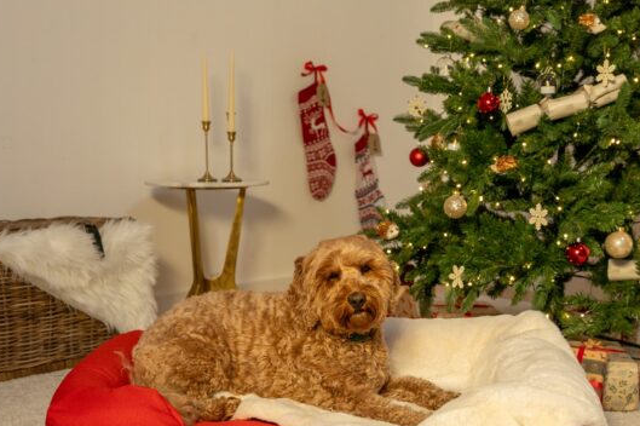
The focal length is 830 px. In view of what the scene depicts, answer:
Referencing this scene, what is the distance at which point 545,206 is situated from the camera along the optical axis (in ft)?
10.7

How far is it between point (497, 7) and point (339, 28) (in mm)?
1932

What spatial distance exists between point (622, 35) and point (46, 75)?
8.32 feet

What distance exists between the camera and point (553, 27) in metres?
3.29

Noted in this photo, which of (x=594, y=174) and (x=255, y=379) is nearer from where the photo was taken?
(x=255, y=379)

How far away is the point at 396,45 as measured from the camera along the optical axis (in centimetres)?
557

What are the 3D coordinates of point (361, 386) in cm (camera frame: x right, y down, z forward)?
(12, 50, 234)

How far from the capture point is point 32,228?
3.36 metres

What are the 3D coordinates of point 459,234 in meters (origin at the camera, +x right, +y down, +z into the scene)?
(0.58, 0.09, 3.43)

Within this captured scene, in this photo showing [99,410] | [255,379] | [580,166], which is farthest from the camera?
[580,166]

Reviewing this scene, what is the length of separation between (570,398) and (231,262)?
2467 mm

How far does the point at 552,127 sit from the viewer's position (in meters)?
3.22

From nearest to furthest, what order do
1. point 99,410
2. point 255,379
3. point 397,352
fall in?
point 99,410 < point 255,379 < point 397,352

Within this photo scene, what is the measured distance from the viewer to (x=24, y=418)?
112 inches

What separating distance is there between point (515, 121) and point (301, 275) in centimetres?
137

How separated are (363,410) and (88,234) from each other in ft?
5.17

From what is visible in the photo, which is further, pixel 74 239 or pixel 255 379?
pixel 74 239

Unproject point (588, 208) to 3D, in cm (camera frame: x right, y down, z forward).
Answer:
(103, -2, 319)

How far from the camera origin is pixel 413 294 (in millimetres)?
3529

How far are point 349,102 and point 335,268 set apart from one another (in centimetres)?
317

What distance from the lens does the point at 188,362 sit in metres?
2.29

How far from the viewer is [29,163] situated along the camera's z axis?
3.88 meters
